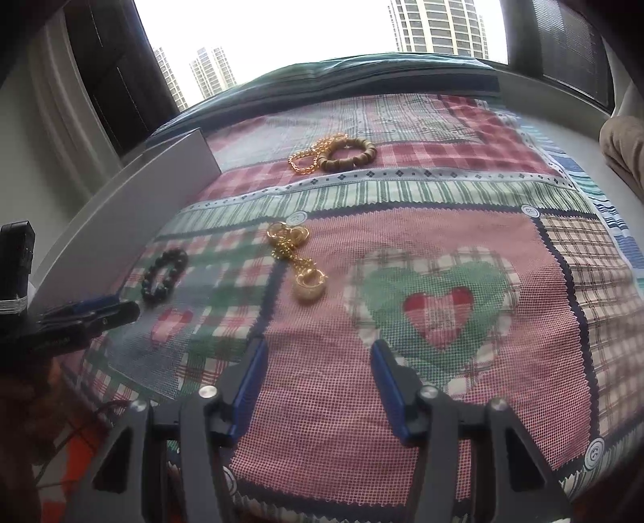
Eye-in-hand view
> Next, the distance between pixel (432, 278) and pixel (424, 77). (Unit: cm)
61.1 cm
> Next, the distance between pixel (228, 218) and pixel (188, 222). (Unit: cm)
7.6 cm
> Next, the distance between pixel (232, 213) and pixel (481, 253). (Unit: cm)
27.4 cm
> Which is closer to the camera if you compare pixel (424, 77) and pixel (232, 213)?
Pixel (232, 213)
